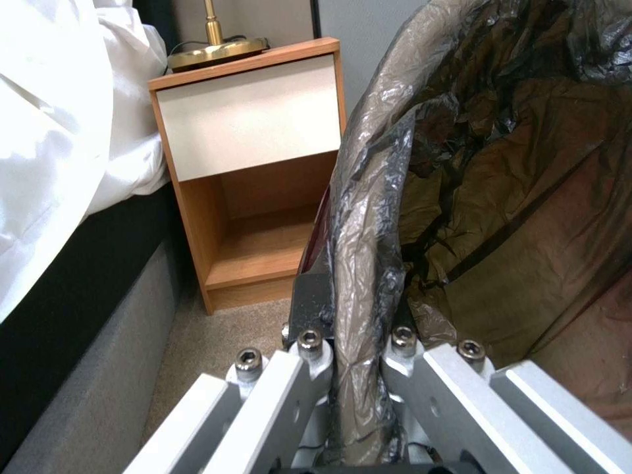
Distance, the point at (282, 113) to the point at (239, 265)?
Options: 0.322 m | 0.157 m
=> 0.322 m
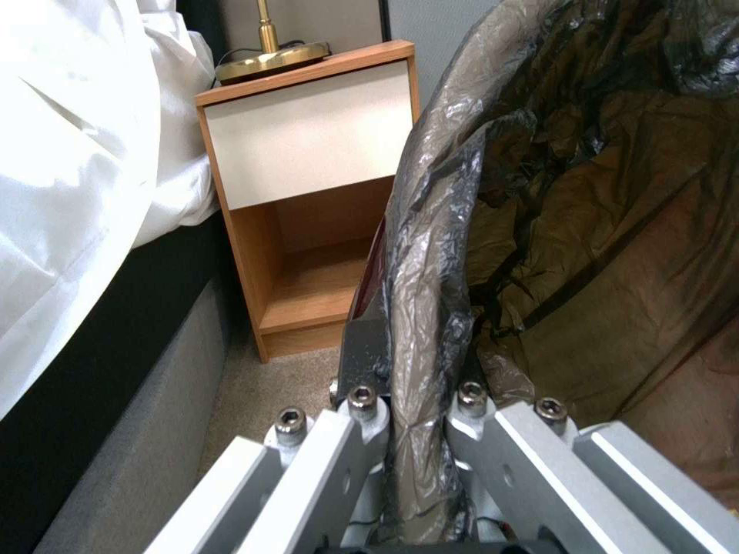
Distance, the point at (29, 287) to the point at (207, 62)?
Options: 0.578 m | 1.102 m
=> 0.578 m
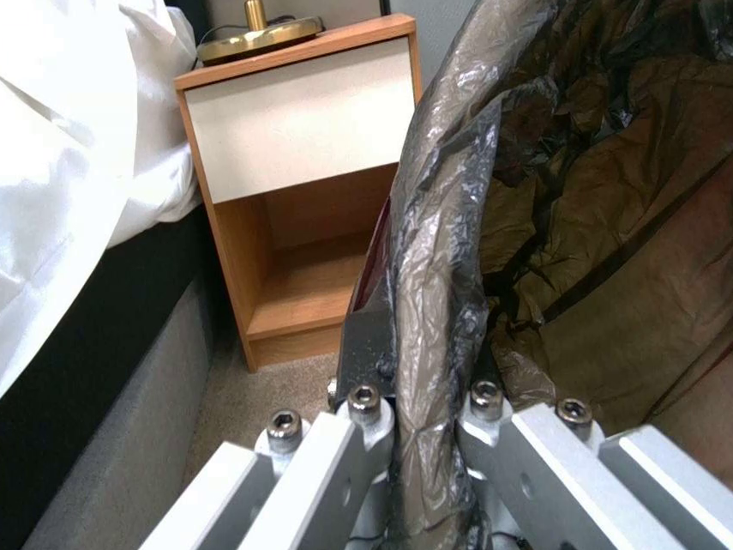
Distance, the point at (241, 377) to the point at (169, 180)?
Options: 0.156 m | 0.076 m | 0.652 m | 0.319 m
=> 0.319 m
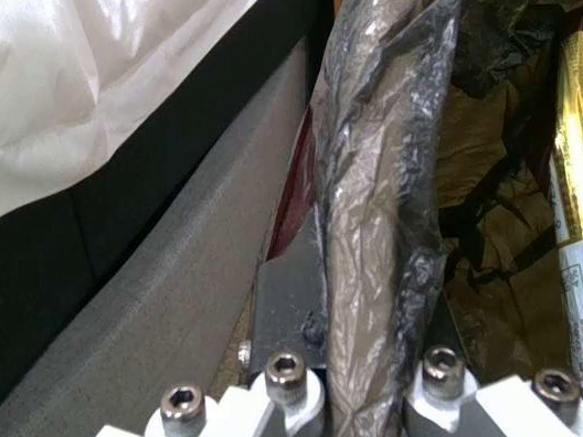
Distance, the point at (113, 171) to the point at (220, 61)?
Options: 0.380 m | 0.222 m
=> 0.222 m
